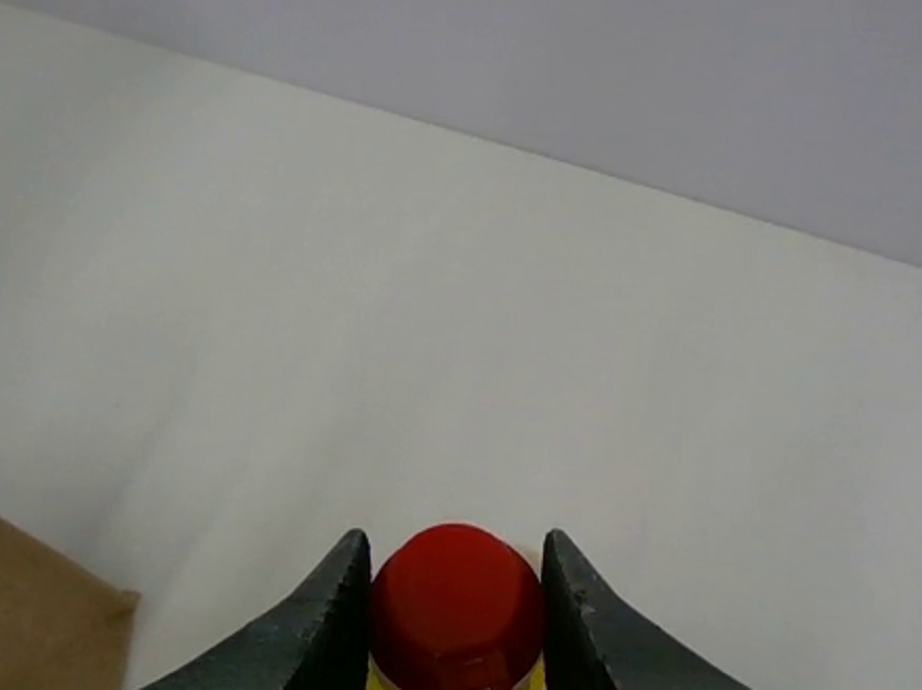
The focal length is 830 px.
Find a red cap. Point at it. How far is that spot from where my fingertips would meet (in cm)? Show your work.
Where the fingertips would meet: at (459, 550), depth ≈ 14.9 cm
Red cap: at (459, 609), depth ≈ 12.2 cm
Forward = object depth - fingertip depth = 12.2 - 14.9 = -2.7 cm
Right of the fingertips ≈ 0.1 cm
Down from the fingertips ≈ 0.5 cm
Straight-line distance = sqrt(forward^2 + right^2 + down^2) = sqrt((-2.7)^2 + 0.1^2 + 0.5^2) = 2.7 cm
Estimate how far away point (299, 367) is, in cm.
45.0
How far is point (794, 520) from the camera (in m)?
0.406
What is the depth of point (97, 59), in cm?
57.0
